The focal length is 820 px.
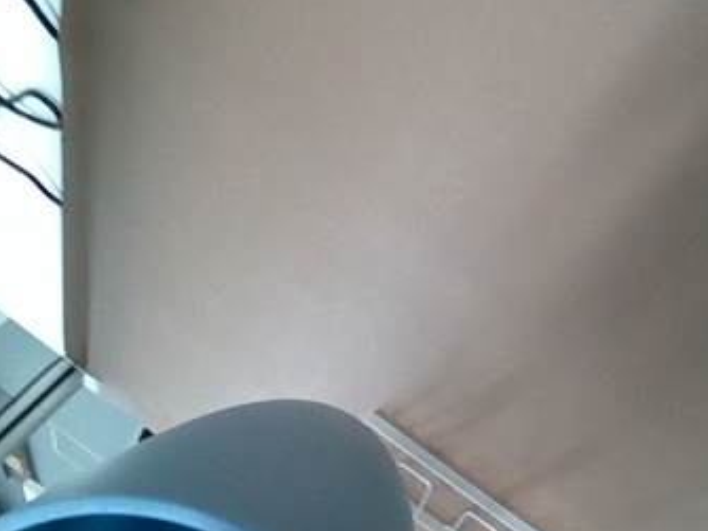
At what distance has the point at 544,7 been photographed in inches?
16.81

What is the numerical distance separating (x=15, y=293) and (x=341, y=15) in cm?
85.5

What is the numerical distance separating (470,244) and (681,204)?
169 mm

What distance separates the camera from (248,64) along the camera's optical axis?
0.59 meters

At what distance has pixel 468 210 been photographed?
563mm

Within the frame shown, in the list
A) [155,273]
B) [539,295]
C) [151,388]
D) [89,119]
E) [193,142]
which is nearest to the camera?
[539,295]

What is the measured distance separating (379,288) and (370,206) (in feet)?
0.31

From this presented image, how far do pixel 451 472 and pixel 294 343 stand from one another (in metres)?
0.21

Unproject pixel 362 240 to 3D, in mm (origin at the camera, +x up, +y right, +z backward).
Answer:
(19, 8, -656)

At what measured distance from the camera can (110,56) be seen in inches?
26.98

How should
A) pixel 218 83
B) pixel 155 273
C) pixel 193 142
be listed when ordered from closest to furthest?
pixel 218 83 < pixel 193 142 < pixel 155 273

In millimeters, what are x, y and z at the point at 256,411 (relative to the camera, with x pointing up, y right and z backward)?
(-30, -20, -172)

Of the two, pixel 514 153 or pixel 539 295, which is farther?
pixel 539 295

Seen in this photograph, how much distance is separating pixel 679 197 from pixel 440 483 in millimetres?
490

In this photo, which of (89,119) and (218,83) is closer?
(218,83)

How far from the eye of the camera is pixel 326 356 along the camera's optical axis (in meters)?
0.82

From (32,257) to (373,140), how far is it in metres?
0.66

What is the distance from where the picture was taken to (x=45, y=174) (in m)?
0.90

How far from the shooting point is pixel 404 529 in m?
0.16

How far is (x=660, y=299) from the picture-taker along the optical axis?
0.51m

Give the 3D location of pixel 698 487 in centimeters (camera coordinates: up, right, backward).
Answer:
(-17.8, 27.5, -61.6)

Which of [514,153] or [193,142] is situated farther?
[193,142]

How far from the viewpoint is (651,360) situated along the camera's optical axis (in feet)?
1.81
